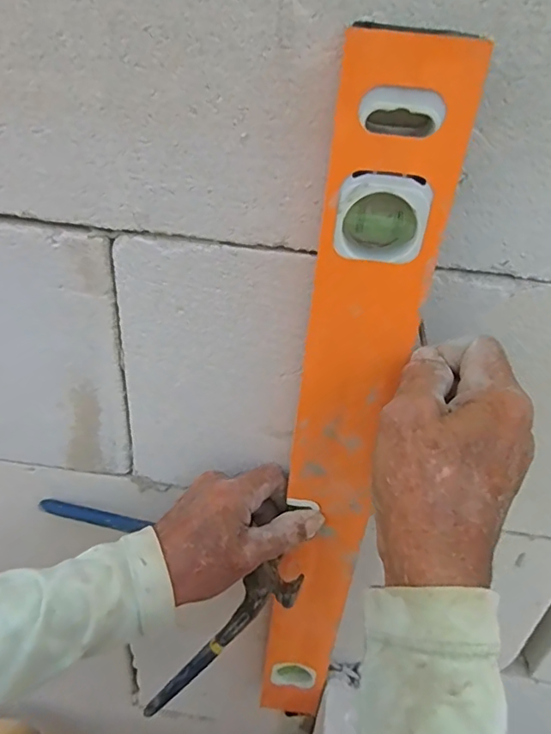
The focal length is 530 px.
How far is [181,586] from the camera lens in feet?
1.070

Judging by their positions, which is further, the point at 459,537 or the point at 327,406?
the point at 327,406

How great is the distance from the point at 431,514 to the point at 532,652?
1.274ft

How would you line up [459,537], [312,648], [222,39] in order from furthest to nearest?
[312,648] → [222,39] → [459,537]

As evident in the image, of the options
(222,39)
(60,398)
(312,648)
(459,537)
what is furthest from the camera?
(312,648)

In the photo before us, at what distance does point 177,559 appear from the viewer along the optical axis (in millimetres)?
328

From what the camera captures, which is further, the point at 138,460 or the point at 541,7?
the point at 138,460

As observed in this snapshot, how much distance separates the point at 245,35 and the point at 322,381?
173 mm

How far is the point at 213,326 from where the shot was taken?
0.322 metres

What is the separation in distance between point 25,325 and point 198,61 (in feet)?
0.638

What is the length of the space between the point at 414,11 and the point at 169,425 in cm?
28.0

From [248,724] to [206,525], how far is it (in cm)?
45.3

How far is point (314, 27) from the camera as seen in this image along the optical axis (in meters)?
0.228

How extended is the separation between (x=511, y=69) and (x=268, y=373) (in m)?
0.203

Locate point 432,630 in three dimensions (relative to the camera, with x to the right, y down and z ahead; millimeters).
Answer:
(57, 96, 193)

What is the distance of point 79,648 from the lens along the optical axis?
314 mm

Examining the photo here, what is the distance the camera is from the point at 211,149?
0.864 ft

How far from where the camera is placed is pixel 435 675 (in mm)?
188

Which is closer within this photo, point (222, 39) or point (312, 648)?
point (222, 39)

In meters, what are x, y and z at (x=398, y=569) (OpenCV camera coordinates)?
(0.049, 0.081, 0.210)

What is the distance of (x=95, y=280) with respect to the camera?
1.031ft

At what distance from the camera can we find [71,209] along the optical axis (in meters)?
0.289

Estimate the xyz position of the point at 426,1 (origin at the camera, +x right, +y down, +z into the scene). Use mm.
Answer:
(62, -151, 218)
